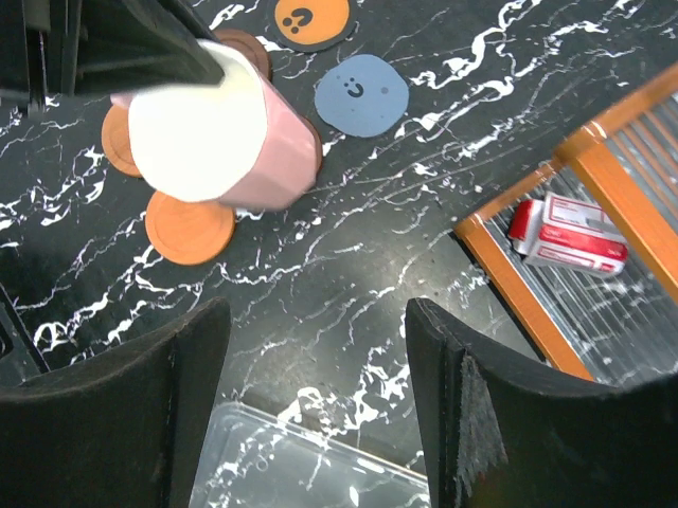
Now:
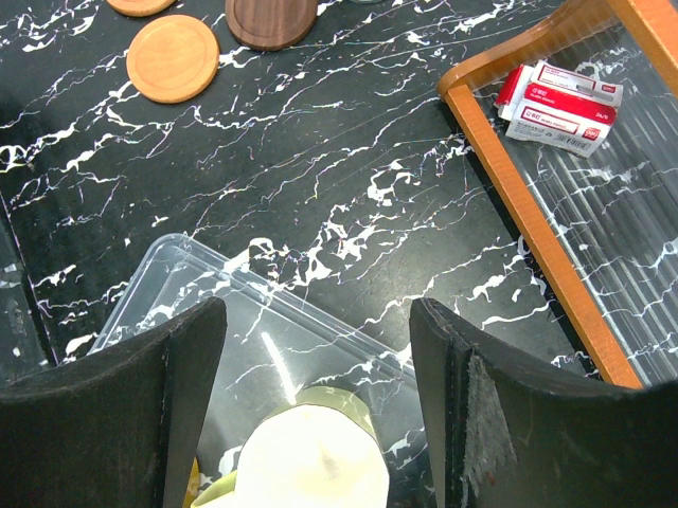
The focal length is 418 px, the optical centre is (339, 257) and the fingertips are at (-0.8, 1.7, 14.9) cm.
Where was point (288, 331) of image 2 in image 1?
[347, 473]
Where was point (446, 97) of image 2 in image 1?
[463, 238]
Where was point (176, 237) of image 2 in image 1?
[230, 405]
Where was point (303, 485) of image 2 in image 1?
out of view
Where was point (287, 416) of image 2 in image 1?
out of view
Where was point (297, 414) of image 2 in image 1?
out of view
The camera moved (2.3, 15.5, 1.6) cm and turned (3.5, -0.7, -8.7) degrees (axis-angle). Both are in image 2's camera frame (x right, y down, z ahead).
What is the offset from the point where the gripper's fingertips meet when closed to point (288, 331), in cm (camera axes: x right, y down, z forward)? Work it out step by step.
In image 1: (347, 473)
Lens distortion: small
Without the rotation = (347, 473) rotated by (-3.5, 0.7, 8.7) degrees = (317, 505)
Disparity in y = 505 - 331 = 174 px
Pixels from centre = 505 - 257 = 248 px
Depth = (focal length * move down - pixels from centre * move ahead) / disparity = (418 * 15.5 - 248 * 1.6) / 174 = (6479 - 396.8) / 174 = 6082.2 / 174 = 35.0 cm
Right of the camera = (x - centre x) * depth / focal length = (288 - 339) * 35.0 / 418 = -4.3 cm
Down from the camera = (y - centre y) * depth / focal length = (331 - 257) * 35.0 / 418 = 6.2 cm
Offset = (right, down, depth) - fingertips = (-4.3, 6.2, 35.0) - (-0.8, 1.7, 14.9) = (-3.5, 4.5, 20.1) cm
Is that point where the fingertips would close? no
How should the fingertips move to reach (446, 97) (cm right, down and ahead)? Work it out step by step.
In image 1: (463, 238)
Lens distortion: small
Without the rotation = (463, 238) rotated by (-3.5, 0.7, 8.7) degrees = (468, 283)
Disparity in y = 283 - 97 = 186 px
Pixels from centre = 283 - 257 = 26 px
Depth = (focal length * move down - pixels from centre * move ahead) / disparity = (418 * 15.5 - 26 * 1.6) / 186 = (6479 - 41.6) / 186 = 6437.4 / 186 = 34.6 cm
Right of the camera ≈ 8.9 cm
Down from the camera ≈ -13.4 cm
Offset = (right, down, depth) - fingertips = (8.9, -13.4, 34.6) - (-0.8, 1.7, 14.9) = (9.7, -15.1, 19.7) cm
Is that point where the fingertips would close? no
